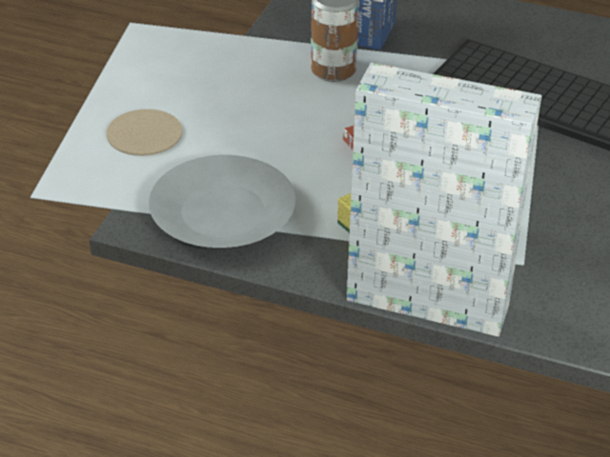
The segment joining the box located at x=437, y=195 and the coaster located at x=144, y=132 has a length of 2 feet.
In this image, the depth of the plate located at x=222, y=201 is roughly 5 feet.
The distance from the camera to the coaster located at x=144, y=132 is 6 feet.
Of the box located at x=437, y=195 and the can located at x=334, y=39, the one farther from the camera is the can.
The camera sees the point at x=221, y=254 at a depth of 5 feet.
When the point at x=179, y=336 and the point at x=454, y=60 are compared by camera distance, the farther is the point at x=179, y=336.
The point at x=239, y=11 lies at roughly 12 feet from the camera.
